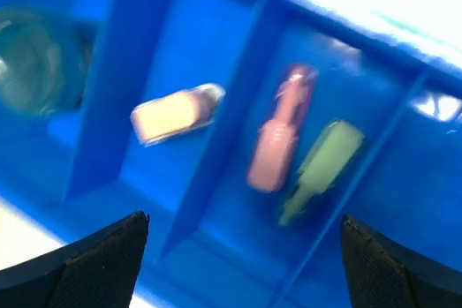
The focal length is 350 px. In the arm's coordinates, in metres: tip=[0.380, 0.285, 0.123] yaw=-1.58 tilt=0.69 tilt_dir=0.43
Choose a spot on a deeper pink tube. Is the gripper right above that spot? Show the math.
Deeper pink tube: pixel (279, 133)
Where the gripper would land: (296, 169)
Offset right in the image ≈ -0.009 m
Offset up in the image ≈ 0.026 m
Image right, in the arm's axes = (cos(yaw), sin(yaw)) = (cos(-1.58), sin(-1.58)) = (-0.009, -1.000)
Image up, in the arm's axes = (-sin(yaw), cos(yaw)) = (1.000, -0.009)
Move = offset right · image right + offset up · image up = -0.009 · (-0.009, -1.000) + 0.026 · (1.000, -0.009) = (0.026, 0.009) m
Goal = tip + move = (0.380, 0.285) + (0.026, 0.009) = (0.406, 0.294) m
Distance to move = √(0.026² + 0.009²) = 0.028 m
Lined up (within 0.02 m)? 0.028 ≥ 0.02, so no
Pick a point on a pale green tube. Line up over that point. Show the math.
Pale green tube: pixel (323, 168)
Where the gripper would land: (296, 169)
Offset right in the image ≈ 0.020 m
Offset up in the image ≈ 0.006 m
Image right, in the arm's axes = (cos(yaw), sin(yaw)) = (cos(-1.58), sin(-1.58)) = (-0.009, -1.000)
Image up, in the arm's axes = (-sin(yaw), cos(yaw)) = (1.000, -0.009)
Move = offset right · image right + offset up · image up = 0.020 · (-0.009, -1.000) + 0.006 · (1.000, -0.009) = (0.006, -0.020) m
Goal = tip + move = (0.380, 0.285) + (0.006, -0.020) = (0.386, 0.265) m
Distance to move = √(0.006² + (-0.020)²) = 0.021 m
Lined up before moving (within 0.02 m)? 0.021 ≥ 0.02, so no
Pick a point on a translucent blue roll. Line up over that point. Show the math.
Translucent blue roll: pixel (23, 71)
Where the gripper would land: (296, 169)
Offset right in the image ≈ -0.148 m
Offset up in the image ≈ 0.065 m
Image right, in the arm's axes = (cos(yaw), sin(yaw)) = (cos(-1.58), sin(-1.58)) = (-0.009, -1.000)
Image up, in the arm's axes = (-sin(yaw), cos(yaw)) = (1.000, -0.009)
Move = offset right · image right + offset up · image up = -0.148 · (-0.009, -1.000) + 0.065 · (1.000, -0.009) = (0.066, 0.147) m
Goal = tip + move = (0.380, 0.285) + (0.066, 0.147) = (0.446, 0.432) m
Distance to move = √(0.066² + 0.147²) = 0.161 m
Lined up before moving (within 0.02 m)? 0.161 ≥ 0.02, so no
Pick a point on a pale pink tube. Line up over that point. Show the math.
Pale pink tube: pixel (173, 115)
Where the gripper would land: (296, 169)
Offset right in the image ≈ -0.071 m
Offset up in the image ≈ 0.038 m
Image right, in the arm's axes = (cos(yaw), sin(yaw)) = (cos(-1.58), sin(-1.58)) = (-0.009, -1.000)
Image up, in the arm's axes = (-sin(yaw), cos(yaw)) = (1.000, -0.009)
Move = offset right · image right + offset up · image up = -0.071 · (-0.009, -1.000) + 0.038 · (1.000, -0.009) = (0.039, 0.071) m
Goal = tip + move = (0.380, 0.285) + (0.039, 0.071) = (0.419, 0.356) m
Distance to move = √(0.039² + 0.071²) = 0.081 m
Lined up before moving (within 0.02 m)? 0.081 ≥ 0.02, so no
